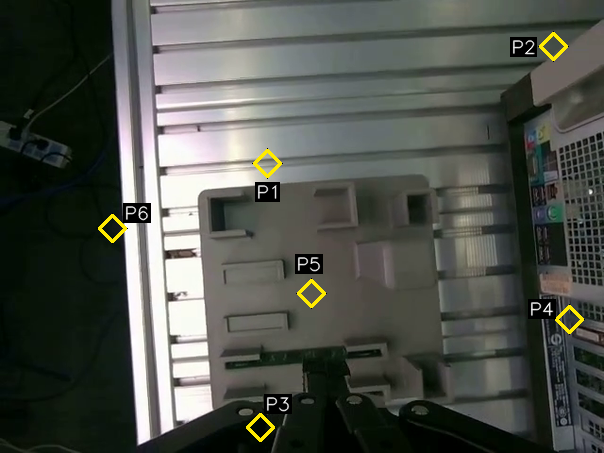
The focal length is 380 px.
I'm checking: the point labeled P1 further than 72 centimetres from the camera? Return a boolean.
false
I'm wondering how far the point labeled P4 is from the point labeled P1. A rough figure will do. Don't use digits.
thirty-one centimetres
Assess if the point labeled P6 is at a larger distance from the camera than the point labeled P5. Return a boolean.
true
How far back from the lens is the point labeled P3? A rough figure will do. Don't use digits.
eleven centimetres
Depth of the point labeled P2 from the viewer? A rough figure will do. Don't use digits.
thirty-seven centimetres
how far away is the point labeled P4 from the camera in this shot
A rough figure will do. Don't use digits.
thirty-three centimetres
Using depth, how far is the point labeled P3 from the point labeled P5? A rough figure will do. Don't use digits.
twenty-four centimetres
